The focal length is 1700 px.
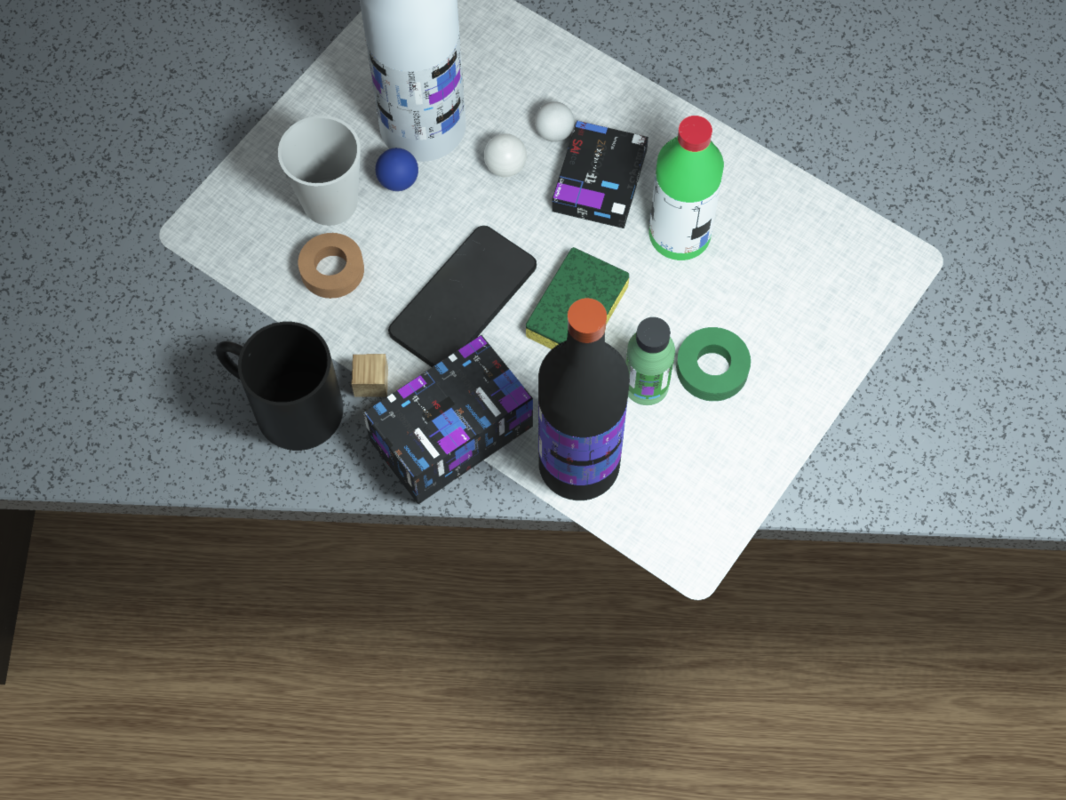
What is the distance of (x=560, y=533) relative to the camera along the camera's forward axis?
2253 millimetres

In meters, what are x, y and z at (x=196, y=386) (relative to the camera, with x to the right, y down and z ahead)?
(-0.319, -0.013, 1.611)

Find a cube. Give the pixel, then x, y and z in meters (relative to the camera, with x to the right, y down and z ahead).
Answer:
[369, 375], at (-0.152, -0.023, 1.580)

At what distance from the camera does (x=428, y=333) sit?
1623mm

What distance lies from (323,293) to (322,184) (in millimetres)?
111

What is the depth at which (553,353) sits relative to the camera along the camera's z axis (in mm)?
1390

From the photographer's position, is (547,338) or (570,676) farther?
(570,676)

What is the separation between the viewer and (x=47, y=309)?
164.5cm

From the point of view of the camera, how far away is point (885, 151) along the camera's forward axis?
171.4 cm

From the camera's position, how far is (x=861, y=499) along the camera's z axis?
156.2 centimetres

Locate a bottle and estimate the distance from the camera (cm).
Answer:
(686,191), 154.6 cm

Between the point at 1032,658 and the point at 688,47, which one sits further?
the point at 1032,658

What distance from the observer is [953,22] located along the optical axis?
1777 mm

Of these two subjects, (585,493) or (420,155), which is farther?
(420,155)

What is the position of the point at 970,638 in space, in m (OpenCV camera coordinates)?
(0.564, 0.308, 2.192)

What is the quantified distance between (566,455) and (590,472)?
4.1 cm

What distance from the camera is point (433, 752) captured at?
7.007 feet

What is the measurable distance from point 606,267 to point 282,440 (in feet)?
1.148

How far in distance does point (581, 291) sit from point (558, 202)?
0.103 meters
